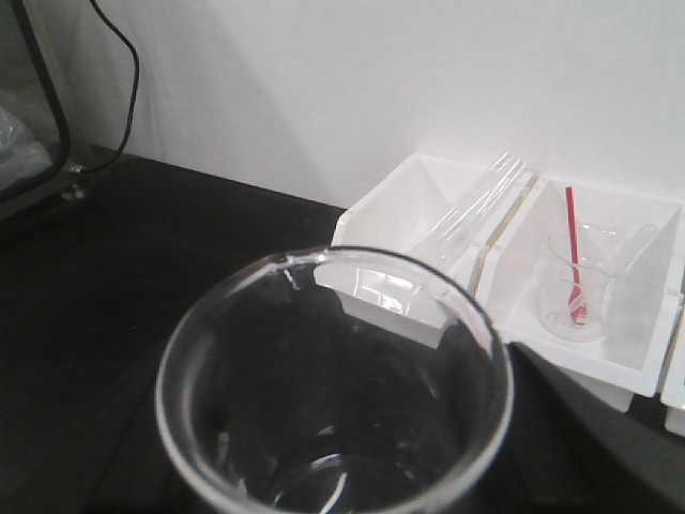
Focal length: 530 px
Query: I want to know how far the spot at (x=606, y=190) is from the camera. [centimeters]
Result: Roughly 59.3 centimeters.
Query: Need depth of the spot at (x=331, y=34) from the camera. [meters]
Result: Roughly 0.686 meters.
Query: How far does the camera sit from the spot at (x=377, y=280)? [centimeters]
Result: Roughly 12.1 centimeters.
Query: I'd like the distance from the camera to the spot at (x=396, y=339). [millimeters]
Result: Roughly 123 millimeters.
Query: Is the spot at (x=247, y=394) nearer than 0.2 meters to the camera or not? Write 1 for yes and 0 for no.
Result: 1
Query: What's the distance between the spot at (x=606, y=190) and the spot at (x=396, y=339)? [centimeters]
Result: Roughly 55.2 centimeters.
